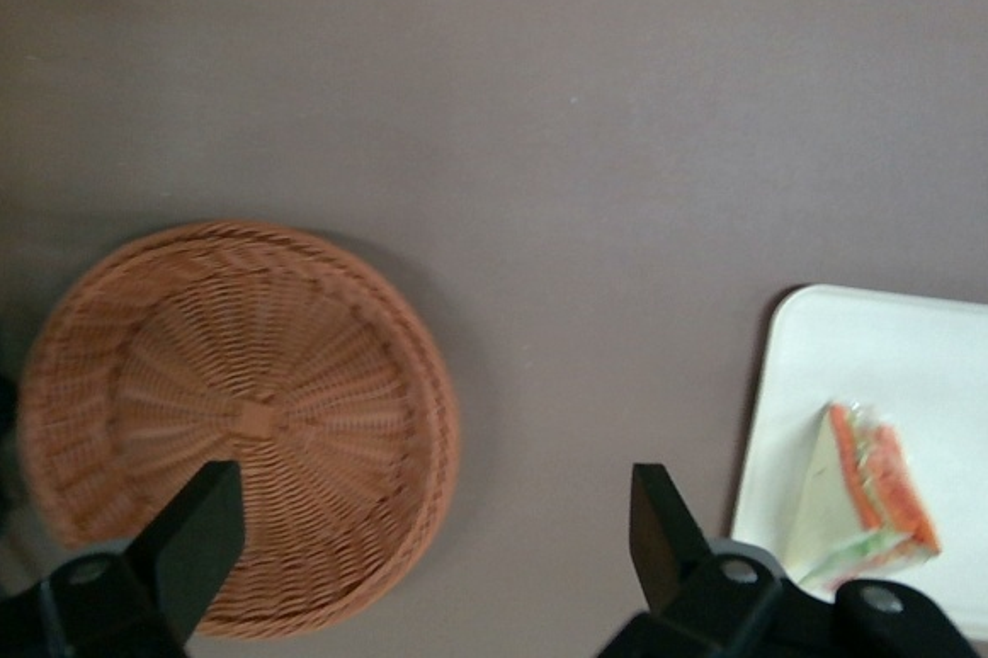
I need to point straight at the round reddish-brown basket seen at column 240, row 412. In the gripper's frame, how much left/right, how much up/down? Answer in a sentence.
To center the round reddish-brown basket seen at column 240, row 412 on the tool axis, the gripper moves 167 mm left and 109 mm down.
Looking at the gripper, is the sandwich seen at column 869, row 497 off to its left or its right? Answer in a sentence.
To grasp the sandwich seen at column 869, row 497, the jaws have to slide right.
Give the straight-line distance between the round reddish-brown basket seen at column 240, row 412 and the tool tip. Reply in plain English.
Distance from the fingertips to the round reddish-brown basket seen at column 240, row 412: 358 mm.
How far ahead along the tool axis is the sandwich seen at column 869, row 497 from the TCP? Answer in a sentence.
Along where the gripper points, the separation between its tips and the sandwich seen at column 869, row 497 is 245 mm.
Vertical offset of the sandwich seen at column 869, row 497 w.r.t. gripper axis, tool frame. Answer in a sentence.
To line the gripper up with the sandwich seen at column 869, row 497 in its own frame, it must move 148 mm down.
